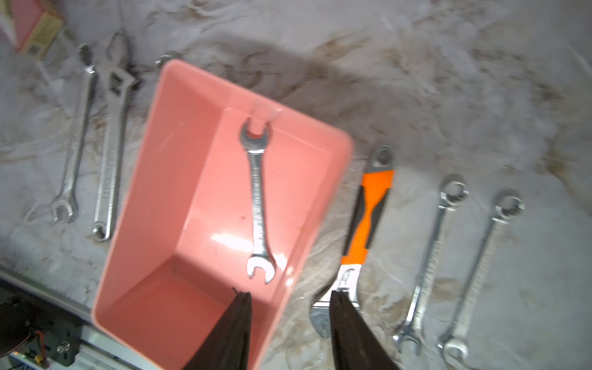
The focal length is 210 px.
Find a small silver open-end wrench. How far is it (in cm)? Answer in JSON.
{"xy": [64, 206], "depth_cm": 29.3}
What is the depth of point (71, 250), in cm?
29.9
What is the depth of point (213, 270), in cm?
25.1
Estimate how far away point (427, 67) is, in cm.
20.3
